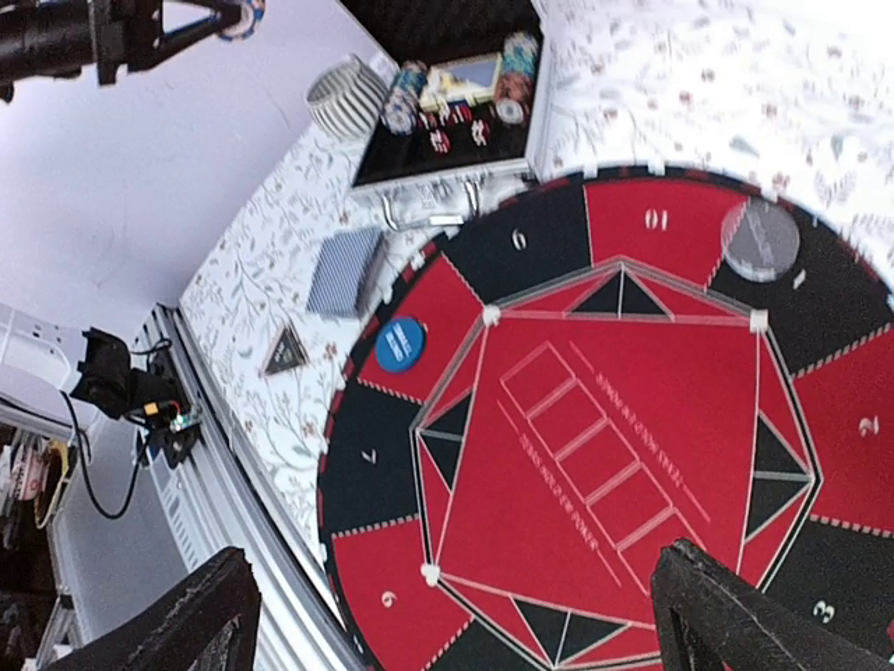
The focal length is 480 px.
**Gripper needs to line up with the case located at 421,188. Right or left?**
left

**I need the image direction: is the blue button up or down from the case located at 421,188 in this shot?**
down

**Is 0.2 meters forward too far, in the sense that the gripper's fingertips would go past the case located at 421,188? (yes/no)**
no

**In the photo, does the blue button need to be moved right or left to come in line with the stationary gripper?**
right

